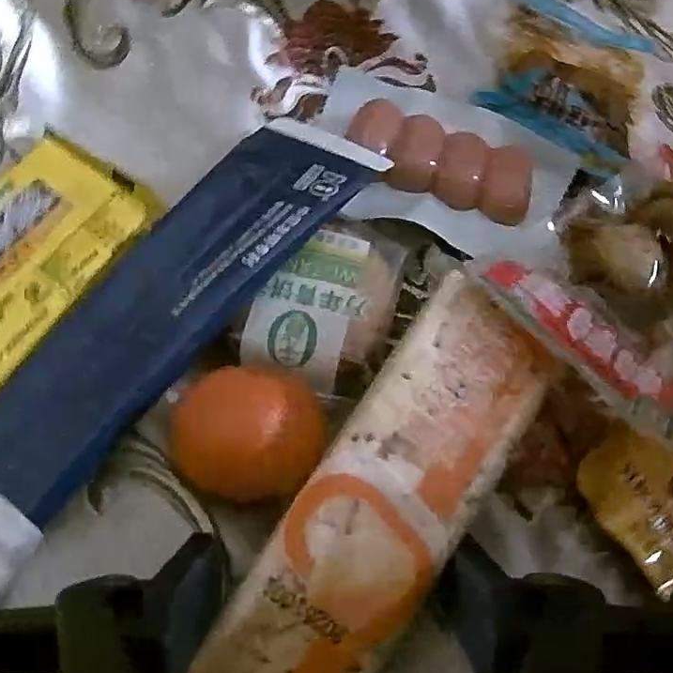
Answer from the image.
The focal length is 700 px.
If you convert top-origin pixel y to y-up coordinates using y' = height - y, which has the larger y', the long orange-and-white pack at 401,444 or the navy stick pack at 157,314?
the navy stick pack

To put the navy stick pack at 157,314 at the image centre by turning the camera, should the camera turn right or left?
left

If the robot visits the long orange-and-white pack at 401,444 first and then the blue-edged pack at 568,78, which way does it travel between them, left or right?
right

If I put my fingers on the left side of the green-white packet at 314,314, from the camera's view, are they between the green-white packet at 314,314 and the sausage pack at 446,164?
no

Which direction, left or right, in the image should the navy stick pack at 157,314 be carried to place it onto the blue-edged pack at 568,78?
right

